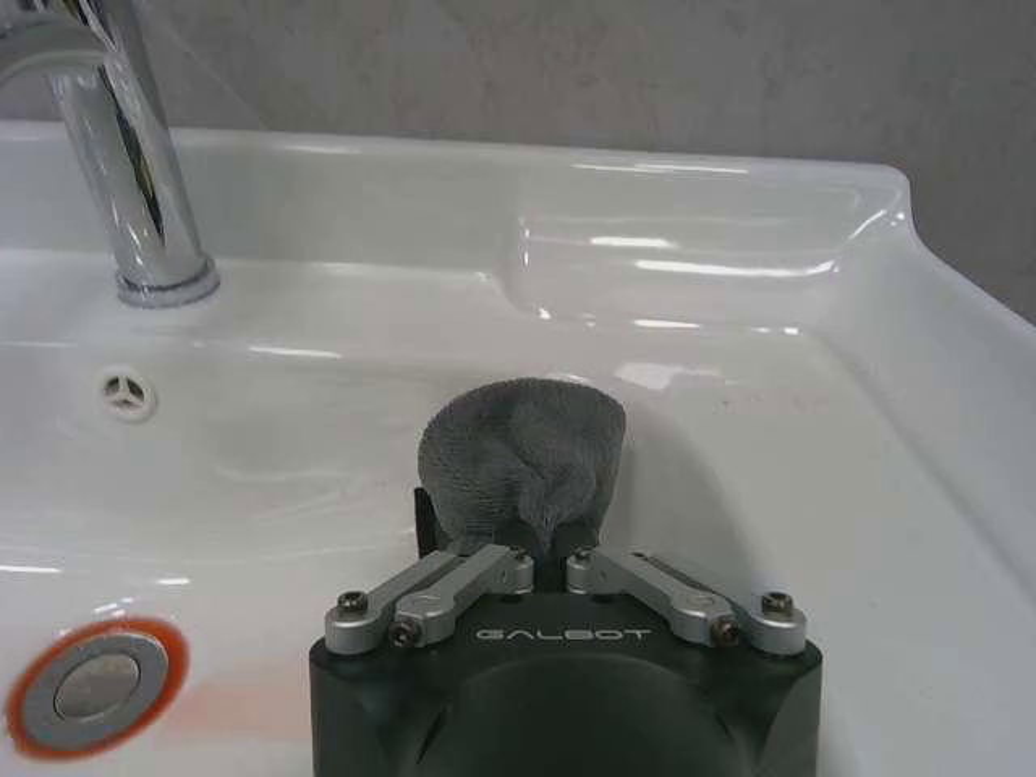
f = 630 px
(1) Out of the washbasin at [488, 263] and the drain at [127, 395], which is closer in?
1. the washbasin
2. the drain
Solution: 2. the drain
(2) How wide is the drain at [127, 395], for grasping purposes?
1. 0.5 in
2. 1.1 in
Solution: 2. 1.1 in
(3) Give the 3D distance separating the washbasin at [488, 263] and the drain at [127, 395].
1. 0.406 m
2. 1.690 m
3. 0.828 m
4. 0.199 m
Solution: 4. 0.199 m
